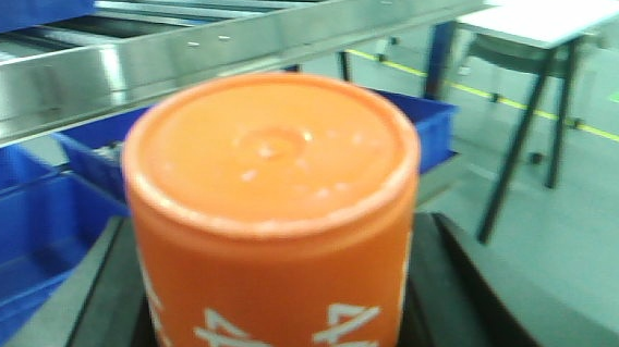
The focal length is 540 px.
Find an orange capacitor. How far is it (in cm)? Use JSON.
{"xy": [270, 188], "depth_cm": 7.5}
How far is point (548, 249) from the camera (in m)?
2.705
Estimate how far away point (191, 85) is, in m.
0.830
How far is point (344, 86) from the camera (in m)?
0.098
